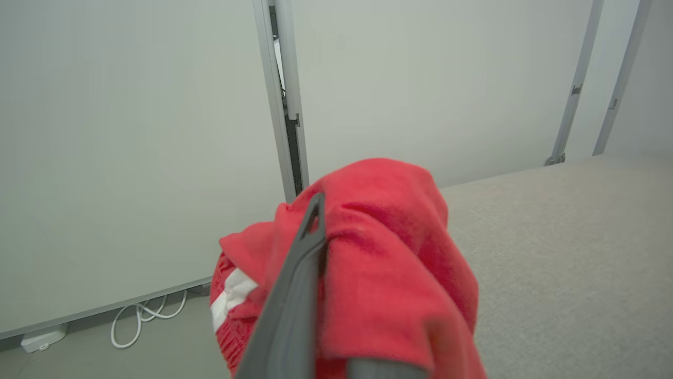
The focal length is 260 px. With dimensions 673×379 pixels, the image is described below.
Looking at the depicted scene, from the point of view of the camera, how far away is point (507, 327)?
0.835ft

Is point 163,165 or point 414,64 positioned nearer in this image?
point 163,165

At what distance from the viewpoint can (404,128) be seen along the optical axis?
77.5 centimetres

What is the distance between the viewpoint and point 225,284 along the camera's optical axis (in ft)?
0.427

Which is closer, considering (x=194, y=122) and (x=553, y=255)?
(x=553, y=255)

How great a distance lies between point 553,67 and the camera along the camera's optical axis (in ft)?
2.917

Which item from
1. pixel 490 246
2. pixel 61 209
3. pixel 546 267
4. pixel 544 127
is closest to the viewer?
pixel 546 267

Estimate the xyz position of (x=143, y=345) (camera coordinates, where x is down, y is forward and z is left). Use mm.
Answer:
(412, 649, 500)

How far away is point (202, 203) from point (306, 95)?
15.07 inches

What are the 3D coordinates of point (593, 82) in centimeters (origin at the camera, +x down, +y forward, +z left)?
(-41.7, 95.8, -102.9)

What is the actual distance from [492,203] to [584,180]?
0.870 ft

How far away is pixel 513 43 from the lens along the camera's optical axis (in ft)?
2.573

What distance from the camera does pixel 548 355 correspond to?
0.227m

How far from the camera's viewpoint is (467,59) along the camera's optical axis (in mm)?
750

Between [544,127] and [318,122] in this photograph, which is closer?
[318,122]

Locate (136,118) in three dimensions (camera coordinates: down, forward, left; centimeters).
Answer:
(-14.7, 53.2, 41.8)

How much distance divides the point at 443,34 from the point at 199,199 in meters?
0.785

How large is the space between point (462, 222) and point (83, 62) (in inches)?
29.45

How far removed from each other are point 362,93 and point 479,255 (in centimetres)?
49.5

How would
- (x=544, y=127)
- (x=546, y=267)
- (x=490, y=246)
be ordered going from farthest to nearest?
1. (x=544, y=127)
2. (x=490, y=246)
3. (x=546, y=267)

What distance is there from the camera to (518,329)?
251 mm

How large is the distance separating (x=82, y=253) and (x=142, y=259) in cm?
12.8

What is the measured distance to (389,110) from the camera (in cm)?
73.1
